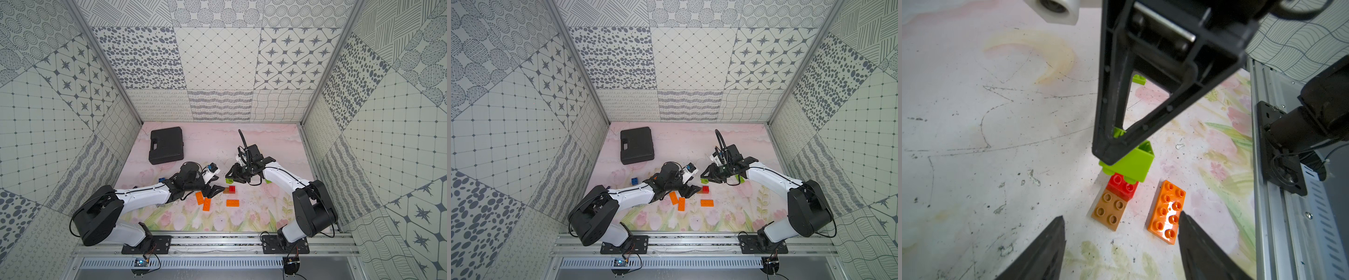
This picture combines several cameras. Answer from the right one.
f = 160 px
State the lateral offset of the orange brick at (x=1168, y=211) with respect to the gripper tips.
2.3 inches to the right or so.
Along the approach axis, how far is the orange brick at (x=1168, y=211) ahead of the jaws?
I'd say 2.9 inches.
